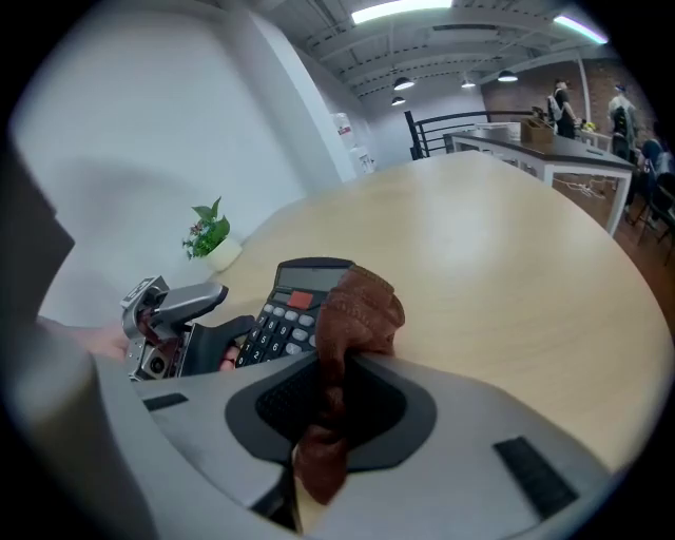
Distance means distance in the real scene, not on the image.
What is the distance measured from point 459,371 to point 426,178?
1.381ft

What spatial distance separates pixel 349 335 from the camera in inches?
3.66

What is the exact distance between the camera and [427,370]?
6.4 centimetres

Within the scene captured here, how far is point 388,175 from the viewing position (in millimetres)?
483

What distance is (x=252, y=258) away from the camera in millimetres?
422

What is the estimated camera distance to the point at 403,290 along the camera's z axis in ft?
0.493

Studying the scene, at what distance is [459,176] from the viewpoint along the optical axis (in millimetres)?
285

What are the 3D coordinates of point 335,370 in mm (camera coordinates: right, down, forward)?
(-1, 65, 89)

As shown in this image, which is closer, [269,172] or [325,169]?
[269,172]

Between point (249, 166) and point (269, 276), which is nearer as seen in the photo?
point (269, 276)

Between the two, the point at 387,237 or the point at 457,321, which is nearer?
the point at 457,321

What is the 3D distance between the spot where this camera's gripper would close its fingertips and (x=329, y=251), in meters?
0.179

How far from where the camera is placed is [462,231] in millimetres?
169

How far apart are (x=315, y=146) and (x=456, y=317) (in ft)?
4.347

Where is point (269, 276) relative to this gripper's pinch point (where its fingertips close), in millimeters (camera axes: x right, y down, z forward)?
(-127, -34, 193)

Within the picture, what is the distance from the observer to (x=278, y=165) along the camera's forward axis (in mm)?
915

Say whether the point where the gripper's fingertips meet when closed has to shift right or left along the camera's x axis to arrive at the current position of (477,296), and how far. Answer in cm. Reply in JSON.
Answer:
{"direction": "right", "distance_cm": 12.8}

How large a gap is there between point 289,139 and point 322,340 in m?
1.383

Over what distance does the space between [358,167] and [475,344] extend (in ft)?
6.401

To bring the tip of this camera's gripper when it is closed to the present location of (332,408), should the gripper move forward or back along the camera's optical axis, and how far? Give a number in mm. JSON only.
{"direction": "back", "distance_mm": 22}

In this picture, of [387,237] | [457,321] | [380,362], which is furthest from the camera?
[387,237]

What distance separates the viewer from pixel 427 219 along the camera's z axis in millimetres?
217

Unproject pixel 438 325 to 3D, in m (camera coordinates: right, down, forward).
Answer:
(0.081, 0.047, 0.111)

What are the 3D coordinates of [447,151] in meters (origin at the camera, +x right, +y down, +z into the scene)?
(2.502, -2.635, 2.680)

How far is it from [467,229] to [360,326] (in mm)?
190

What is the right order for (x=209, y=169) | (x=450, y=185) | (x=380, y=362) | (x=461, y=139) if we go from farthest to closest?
(x=461, y=139), (x=209, y=169), (x=450, y=185), (x=380, y=362)

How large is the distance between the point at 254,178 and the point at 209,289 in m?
0.855
